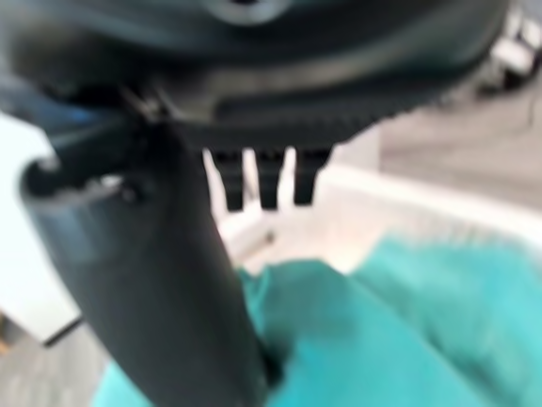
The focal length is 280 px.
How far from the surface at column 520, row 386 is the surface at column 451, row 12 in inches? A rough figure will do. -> 6 inches.
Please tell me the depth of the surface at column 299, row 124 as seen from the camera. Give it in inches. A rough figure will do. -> 3 inches.
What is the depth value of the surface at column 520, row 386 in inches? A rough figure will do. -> 5 inches.
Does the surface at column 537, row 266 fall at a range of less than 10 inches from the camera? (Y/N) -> Y.
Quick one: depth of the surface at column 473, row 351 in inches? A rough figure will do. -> 5 inches.
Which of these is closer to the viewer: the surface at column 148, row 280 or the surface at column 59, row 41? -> The surface at column 59, row 41.
